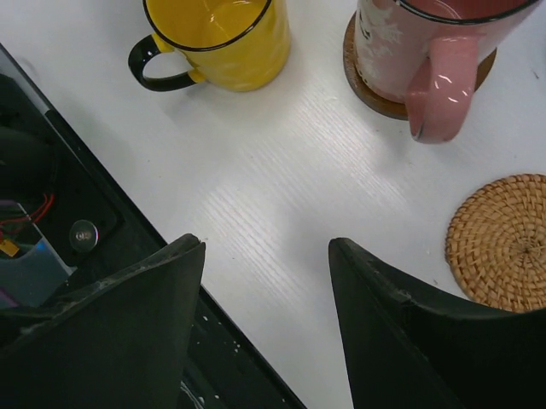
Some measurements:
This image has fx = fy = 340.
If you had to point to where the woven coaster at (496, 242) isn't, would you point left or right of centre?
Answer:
left
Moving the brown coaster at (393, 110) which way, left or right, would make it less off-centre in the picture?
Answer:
left
